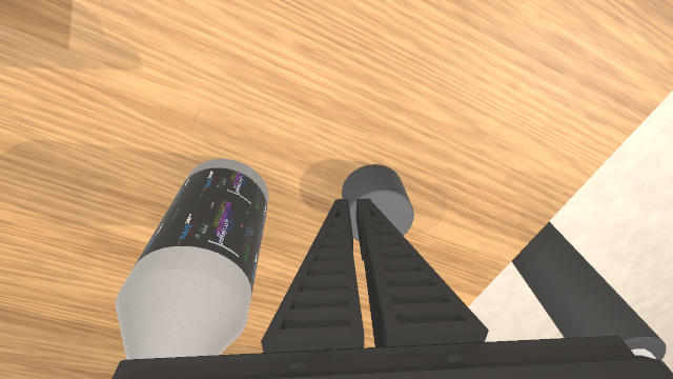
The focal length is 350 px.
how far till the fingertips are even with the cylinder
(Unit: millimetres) 92 mm ahead.
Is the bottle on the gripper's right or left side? Pretty sure it's left.
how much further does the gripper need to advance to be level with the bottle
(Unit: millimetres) Approx. 17 mm.
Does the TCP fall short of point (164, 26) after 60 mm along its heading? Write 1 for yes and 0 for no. 1
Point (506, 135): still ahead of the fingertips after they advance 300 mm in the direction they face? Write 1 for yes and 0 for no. 0
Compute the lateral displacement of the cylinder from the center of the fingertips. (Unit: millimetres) 29 mm right to line up with the cylinder.
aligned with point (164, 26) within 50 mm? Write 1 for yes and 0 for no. 0
